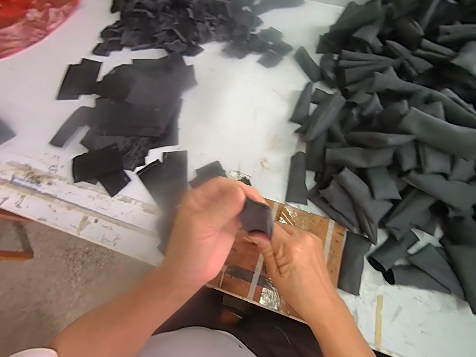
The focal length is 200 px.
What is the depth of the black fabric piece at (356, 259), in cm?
35.9
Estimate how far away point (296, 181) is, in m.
0.398
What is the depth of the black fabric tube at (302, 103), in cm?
48.1
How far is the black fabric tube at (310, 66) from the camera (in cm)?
52.7
